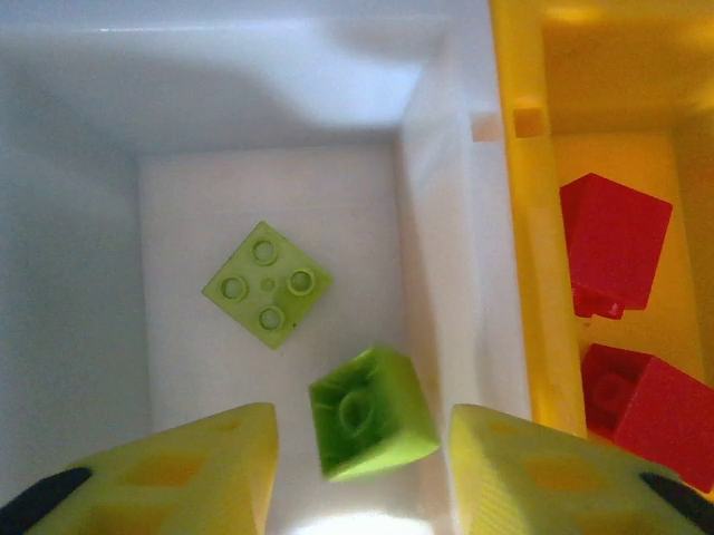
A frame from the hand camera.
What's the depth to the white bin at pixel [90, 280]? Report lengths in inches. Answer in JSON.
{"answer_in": 5.0}
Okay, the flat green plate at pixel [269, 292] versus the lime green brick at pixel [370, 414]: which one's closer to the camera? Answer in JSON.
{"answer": "lime green brick"}
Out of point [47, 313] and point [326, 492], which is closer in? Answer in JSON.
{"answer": "point [47, 313]"}
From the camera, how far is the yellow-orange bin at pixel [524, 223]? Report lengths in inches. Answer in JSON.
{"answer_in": 3.7}
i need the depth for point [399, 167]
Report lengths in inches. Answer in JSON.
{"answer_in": 6.4}
